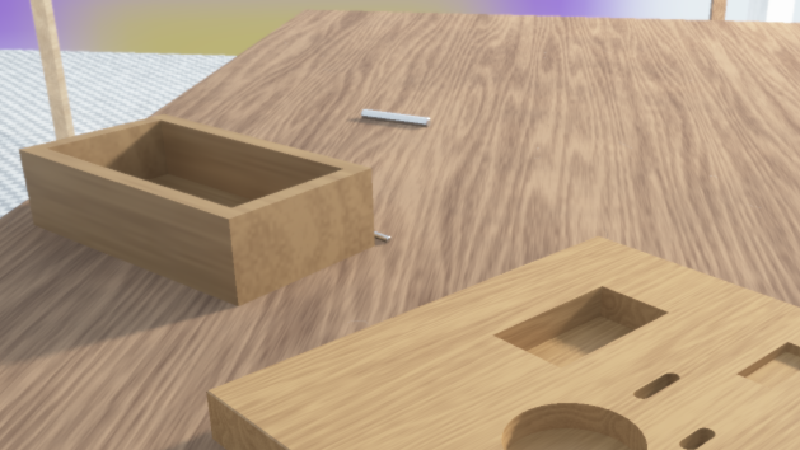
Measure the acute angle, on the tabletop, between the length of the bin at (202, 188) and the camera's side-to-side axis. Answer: 41 deg
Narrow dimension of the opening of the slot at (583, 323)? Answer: 32 millimetres
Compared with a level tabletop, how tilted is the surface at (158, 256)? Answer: 90 deg
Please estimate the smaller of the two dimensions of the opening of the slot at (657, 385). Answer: 5 millimetres
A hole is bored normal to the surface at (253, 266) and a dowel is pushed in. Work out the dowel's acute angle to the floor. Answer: 0 deg
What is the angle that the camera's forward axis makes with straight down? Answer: 69 deg
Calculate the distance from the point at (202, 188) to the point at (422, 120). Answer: 183 millimetres
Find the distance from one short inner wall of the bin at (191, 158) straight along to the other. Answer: 131 millimetres
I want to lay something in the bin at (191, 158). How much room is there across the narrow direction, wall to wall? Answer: 64 millimetres
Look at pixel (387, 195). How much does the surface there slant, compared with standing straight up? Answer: 90 deg
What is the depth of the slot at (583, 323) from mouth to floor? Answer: 13 millimetres
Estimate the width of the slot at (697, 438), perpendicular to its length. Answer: 6 millimetres
